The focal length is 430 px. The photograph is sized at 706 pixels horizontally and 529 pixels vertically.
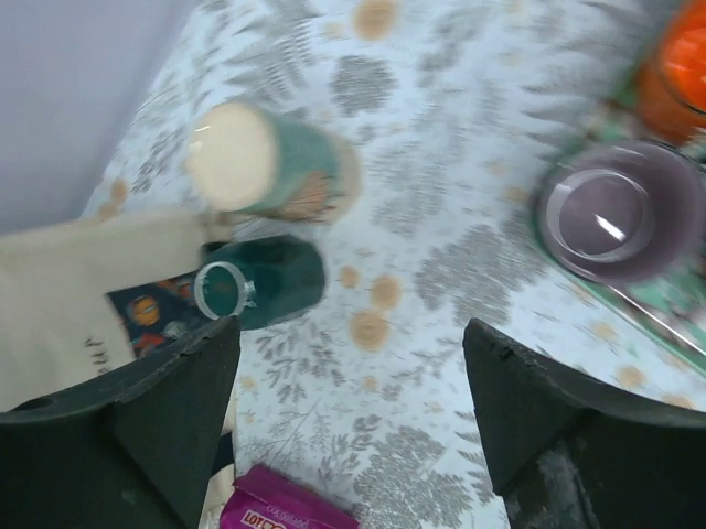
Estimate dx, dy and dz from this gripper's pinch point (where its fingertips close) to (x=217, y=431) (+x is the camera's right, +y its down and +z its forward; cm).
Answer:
(-3.8, 2.8, -2.4)

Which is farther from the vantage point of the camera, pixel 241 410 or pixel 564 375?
pixel 241 410

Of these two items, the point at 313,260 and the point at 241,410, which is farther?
the point at 241,410

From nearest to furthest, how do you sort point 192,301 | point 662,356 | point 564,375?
point 564,375, point 662,356, point 192,301

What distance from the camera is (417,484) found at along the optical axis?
41.3cm

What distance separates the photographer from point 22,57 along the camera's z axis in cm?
38.0

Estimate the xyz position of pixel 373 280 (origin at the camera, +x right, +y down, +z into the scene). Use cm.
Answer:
(1.8, 1.1, 41.0)

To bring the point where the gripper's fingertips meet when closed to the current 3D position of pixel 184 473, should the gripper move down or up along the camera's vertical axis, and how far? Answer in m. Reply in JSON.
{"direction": "down", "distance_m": 0.029}

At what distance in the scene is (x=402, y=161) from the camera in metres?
0.389

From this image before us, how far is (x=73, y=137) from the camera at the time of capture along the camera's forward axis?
47.0 centimetres

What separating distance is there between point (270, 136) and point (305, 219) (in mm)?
105

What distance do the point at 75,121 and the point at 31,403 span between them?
492 mm

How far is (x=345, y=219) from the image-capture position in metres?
0.414

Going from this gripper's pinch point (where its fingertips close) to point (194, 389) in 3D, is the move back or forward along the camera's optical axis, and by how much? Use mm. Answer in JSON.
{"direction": "back", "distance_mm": 43}

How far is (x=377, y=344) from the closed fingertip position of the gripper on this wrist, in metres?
0.271

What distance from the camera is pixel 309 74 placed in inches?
16.29

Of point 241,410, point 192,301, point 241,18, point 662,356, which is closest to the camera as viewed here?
point 662,356

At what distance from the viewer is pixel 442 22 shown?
0.365 m

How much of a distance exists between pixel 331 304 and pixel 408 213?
0.387 feet

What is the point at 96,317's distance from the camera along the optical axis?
12.07 inches

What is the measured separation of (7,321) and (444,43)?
38.2cm

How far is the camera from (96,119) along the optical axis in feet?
1.564

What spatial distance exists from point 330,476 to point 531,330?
0.255 m

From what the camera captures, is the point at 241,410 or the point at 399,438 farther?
the point at 241,410

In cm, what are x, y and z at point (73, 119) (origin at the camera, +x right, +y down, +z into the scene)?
(-30.1, -16.0, 45.6)

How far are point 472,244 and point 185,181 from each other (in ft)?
1.044

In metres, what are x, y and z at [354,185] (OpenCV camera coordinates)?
(0.000, -0.076, 0.393)
